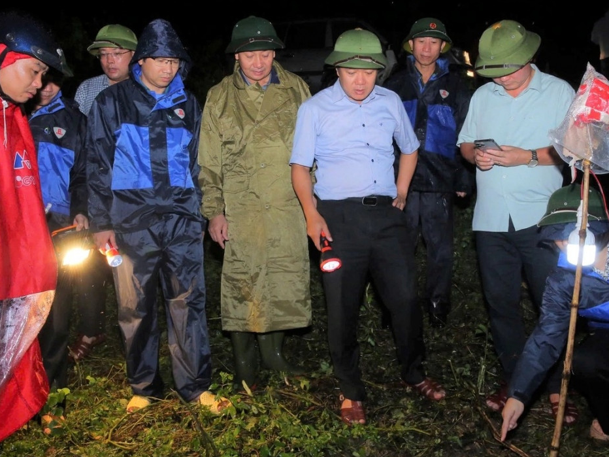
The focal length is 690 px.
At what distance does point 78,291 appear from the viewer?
4.78 m

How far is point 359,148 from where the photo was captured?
3734 mm

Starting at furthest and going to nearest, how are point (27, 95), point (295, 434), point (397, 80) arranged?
point (397, 80) > point (295, 434) > point (27, 95)

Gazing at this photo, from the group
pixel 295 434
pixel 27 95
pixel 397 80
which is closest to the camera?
pixel 27 95

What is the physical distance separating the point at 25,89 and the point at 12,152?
0.86ft

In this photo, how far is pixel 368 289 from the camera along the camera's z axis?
5604 millimetres

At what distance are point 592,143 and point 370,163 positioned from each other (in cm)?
125

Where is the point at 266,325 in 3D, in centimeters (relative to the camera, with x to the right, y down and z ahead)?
(-22, 57, 404)

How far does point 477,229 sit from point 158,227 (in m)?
1.77

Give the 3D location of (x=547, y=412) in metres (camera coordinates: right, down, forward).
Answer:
(1.38, 1.04, 3.97)

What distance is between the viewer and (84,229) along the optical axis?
158 inches

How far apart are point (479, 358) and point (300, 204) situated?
1.65 metres

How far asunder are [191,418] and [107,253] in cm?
102

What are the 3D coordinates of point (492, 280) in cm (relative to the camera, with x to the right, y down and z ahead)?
(104, 29, 387)

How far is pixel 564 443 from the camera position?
147 inches

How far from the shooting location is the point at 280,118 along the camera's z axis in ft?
13.0

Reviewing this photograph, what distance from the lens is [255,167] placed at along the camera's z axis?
12.9ft

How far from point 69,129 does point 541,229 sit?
267 centimetres

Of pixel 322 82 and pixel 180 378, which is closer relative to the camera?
pixel 180 378

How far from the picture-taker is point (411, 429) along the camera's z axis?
3801 mm

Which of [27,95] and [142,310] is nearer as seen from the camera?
[27,95]

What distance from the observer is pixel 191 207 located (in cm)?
385

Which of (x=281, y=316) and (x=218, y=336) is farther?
(x=218, y=336)
